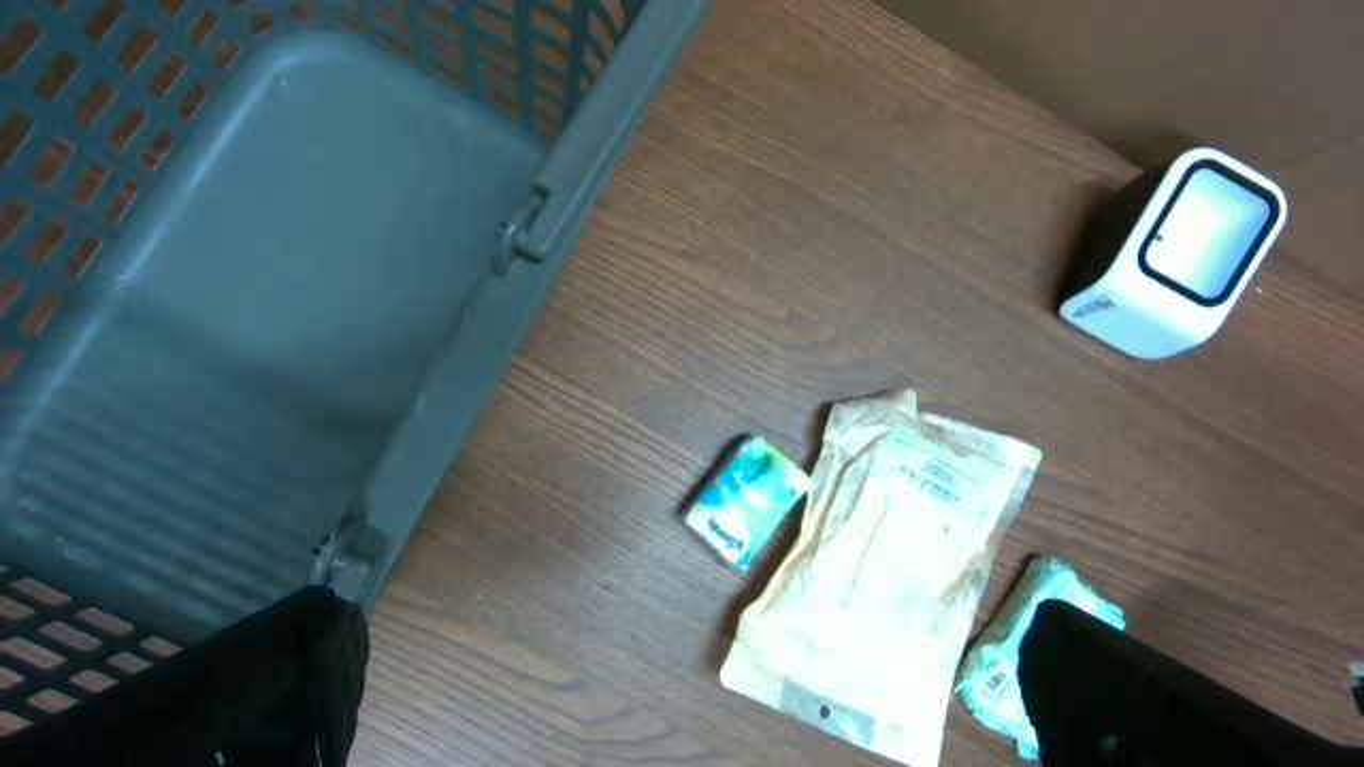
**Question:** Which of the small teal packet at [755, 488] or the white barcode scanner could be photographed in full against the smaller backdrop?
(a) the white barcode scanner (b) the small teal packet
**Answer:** b

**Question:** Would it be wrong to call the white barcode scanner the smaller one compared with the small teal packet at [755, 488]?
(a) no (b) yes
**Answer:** b

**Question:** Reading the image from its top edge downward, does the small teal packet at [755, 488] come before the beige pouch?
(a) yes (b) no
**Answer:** a

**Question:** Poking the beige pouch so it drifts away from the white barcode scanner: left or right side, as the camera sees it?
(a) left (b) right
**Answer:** b

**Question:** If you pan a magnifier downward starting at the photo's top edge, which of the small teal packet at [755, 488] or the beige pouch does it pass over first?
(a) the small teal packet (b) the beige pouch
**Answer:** a

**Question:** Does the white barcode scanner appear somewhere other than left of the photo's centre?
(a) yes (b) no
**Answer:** a

